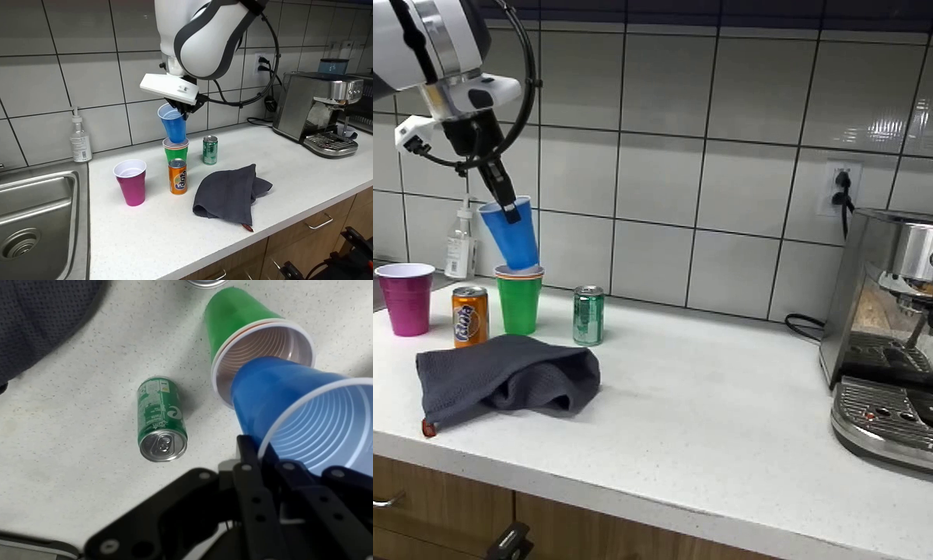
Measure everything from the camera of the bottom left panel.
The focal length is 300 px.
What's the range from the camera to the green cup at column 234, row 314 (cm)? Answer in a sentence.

Measured from the camera, the green cup at column 234, row 314 is 25.9 cm away.

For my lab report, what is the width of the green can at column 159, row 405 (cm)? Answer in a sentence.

The green can at column 159, row 405 measures 5.4 cm across.

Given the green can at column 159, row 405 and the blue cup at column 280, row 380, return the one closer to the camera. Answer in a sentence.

Comparing how far the green can at column 159, row 405 and the blue cup at column 280, row 380 are from the camera, the nearer is the blue cup.

